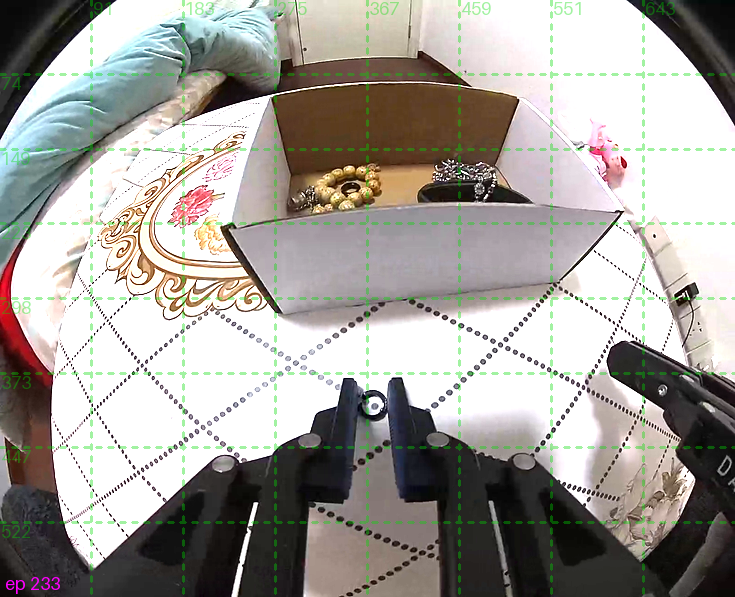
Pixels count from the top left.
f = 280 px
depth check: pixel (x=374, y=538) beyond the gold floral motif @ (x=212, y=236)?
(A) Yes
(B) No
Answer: B
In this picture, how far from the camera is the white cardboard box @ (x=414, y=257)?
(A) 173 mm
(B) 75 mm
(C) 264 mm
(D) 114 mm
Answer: D
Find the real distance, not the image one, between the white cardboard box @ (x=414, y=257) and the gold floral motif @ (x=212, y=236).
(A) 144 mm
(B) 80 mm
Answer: A
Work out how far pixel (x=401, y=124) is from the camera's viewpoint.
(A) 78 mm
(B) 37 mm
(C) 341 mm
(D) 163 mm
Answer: D
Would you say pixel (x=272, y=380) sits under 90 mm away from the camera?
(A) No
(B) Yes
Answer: A
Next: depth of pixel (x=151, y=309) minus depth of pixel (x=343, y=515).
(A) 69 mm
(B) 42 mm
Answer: B
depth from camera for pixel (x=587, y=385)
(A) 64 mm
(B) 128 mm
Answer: B
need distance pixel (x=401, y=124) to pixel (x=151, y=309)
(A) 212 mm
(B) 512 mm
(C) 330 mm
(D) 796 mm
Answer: A
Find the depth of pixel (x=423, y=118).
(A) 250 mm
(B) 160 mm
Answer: B
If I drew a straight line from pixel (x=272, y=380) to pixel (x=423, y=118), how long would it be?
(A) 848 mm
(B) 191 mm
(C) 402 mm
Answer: B
